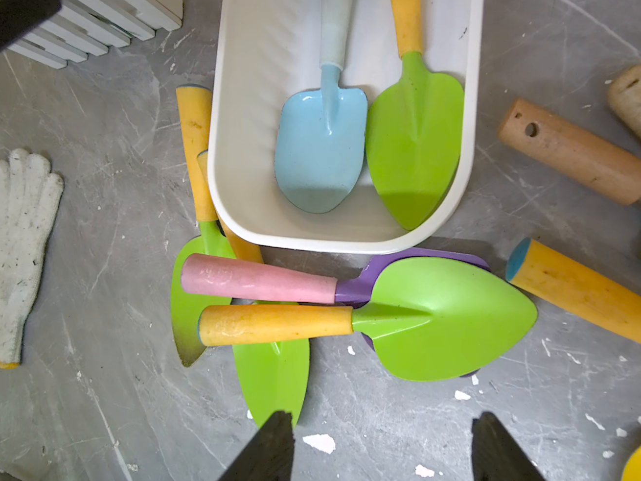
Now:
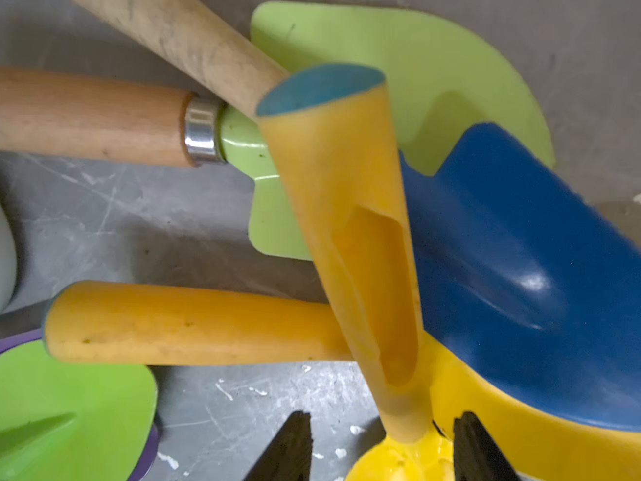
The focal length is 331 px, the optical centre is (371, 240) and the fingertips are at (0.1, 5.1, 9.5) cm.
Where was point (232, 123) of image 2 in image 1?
out of view
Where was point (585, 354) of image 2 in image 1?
out of view
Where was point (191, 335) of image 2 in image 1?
[607, 297]
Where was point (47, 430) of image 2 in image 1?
[413, 316]
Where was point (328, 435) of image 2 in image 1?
[616, 415]
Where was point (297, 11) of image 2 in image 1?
out of view
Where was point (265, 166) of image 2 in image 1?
out of view
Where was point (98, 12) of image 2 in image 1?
[635, 114]
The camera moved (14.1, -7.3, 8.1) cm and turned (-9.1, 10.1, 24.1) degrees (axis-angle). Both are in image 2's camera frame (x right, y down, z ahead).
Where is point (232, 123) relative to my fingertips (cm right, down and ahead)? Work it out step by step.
Same point in image 1: out of view, so can't triangulate
Depth: about 10.4 cm
Right of the camera: about -4.4 cm
Down from the camera: about -3.5 cm
From the fingertips = (right, down, depth) - fingertips = (-4.4, -3.5, 10.4) - (0.1, 5.1, 9.5) = (-4.5, -8.6, 0.9) cm
Between the fingers? no
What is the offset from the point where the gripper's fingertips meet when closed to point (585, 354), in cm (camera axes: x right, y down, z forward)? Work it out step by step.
Same point in image 1: out of view, so can't triangulate
Depth: about 9.4 cm
Right of the camera: about 6.1 cm
Down from the camera: about 3.0 cm
From the fingertips = (right, down, depth) - fingertips = (6.1, 3.0, 9.4) - (0.1, 5.1, 9.5) = (6.0, -2.1, -0.1) cm
Between the fingers? no
